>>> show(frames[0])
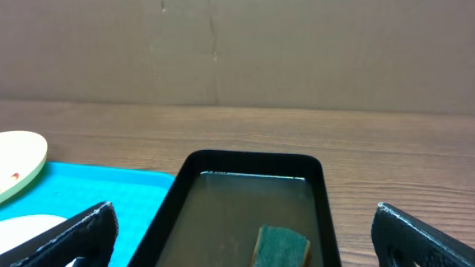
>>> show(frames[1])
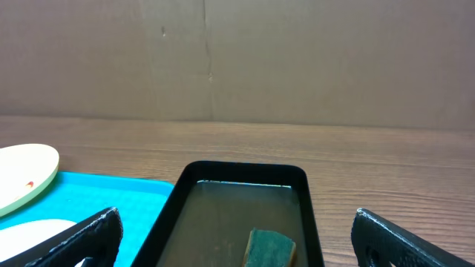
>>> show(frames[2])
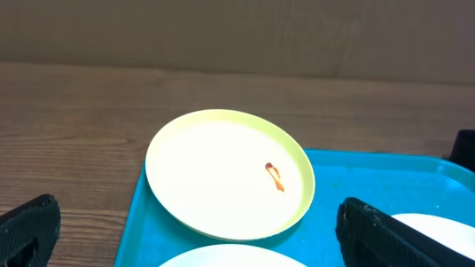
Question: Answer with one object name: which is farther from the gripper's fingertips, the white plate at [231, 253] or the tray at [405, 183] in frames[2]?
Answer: tray

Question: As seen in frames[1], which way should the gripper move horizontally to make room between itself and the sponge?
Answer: left

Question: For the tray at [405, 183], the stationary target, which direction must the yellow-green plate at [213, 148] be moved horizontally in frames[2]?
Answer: right

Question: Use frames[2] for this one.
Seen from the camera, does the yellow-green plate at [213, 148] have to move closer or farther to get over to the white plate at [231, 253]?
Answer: closer

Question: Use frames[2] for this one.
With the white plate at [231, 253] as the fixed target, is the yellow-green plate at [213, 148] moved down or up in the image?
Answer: down

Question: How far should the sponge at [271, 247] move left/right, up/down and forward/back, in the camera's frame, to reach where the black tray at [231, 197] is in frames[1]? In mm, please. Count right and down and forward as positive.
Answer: (-43, -22, 113)

